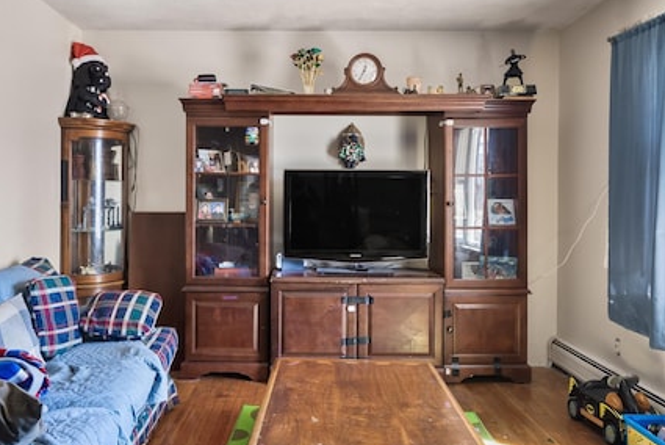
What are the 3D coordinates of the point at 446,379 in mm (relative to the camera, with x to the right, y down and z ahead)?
(746, 1035, 3541)

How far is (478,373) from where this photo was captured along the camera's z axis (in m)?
3.57

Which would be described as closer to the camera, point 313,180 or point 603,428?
point 603,428

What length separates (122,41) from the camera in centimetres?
379

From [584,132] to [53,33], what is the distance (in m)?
3.63

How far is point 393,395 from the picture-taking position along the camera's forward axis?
2.15 metres

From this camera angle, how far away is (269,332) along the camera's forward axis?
11.5 feet

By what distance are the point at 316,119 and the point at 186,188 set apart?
3.57ft

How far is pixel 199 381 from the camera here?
345 cm

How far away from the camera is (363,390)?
86.0 inches

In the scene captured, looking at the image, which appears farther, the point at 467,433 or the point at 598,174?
the point at 598,174

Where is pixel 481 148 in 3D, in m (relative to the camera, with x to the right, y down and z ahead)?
(1.01, -0.51, 3.62)

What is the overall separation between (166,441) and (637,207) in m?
2.67

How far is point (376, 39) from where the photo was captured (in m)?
3.88

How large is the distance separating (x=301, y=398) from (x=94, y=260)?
218 cm

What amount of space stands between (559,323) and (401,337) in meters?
1.31

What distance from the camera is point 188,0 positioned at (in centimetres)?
321

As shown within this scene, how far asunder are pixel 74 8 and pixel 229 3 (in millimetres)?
1059

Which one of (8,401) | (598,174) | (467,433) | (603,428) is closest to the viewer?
(8,401)

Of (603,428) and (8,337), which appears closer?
(8,337)

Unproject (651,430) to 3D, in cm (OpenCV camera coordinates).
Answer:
(149, 97, 258)

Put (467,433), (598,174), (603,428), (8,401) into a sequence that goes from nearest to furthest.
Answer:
1. (8,401)
2. (467,433)
3. (603,428)
4. (598,174)

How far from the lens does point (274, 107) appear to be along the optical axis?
136 inches
